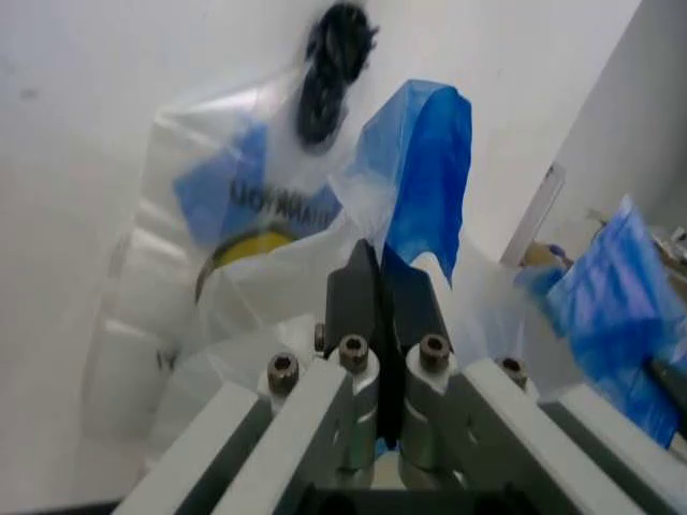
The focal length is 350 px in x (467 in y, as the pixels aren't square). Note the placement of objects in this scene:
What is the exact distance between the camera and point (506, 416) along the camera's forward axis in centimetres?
6.3

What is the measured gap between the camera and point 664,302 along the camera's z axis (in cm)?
19.8

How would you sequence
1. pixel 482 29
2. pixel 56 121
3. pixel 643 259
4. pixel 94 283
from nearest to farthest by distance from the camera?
pixel 643 259 → pixel 56 121 → pixel 94 283 → pixel 482 29

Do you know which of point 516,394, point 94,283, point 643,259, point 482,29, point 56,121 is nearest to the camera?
point 516,394

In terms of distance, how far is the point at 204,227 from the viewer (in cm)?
36.0

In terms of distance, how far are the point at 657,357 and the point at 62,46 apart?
457mm

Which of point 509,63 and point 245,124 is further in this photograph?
point 509,63

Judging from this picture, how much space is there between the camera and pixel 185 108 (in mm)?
337

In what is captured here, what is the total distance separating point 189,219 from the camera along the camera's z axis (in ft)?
1.168

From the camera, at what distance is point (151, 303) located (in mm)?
357

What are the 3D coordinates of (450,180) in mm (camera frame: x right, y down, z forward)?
(40, -22, 131)

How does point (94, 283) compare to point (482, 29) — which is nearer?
point (94, 283)

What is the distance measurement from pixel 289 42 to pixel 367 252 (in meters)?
0.298

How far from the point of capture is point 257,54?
35.0cm

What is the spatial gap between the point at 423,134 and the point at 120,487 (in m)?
0.559

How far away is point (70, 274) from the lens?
1.135 feet

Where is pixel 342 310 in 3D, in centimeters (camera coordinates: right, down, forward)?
(0.0, 1.1, 9.7)

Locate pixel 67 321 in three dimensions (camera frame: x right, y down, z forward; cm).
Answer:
(-29.2, 5.0, 36.2)

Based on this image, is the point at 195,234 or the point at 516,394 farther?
the point at 195,234

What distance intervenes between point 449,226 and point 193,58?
295 mm

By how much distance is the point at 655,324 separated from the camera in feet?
0.657

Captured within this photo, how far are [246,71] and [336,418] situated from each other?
13.42 inches

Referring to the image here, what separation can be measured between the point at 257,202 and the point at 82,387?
10.37 inches
